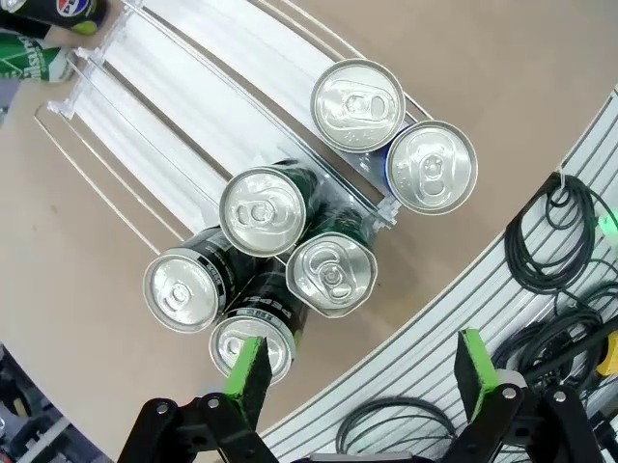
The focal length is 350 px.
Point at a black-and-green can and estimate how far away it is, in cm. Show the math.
Pixel: (331, 274)
Opposite edges: (302, 239), (374, 284)
Size in the image = sqrt((374 - 302)^2 + (284 - 239)^2) = 85 px
Physical size: about 4.8 cm
Depth = focal length * physical size / size in the image = 350 * 4.8 / 85 = 19.8 cm
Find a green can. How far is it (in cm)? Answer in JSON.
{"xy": [29, 58], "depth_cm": 25.3}
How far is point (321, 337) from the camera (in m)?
0.37
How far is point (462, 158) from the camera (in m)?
0.17
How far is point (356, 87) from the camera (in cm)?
17.4
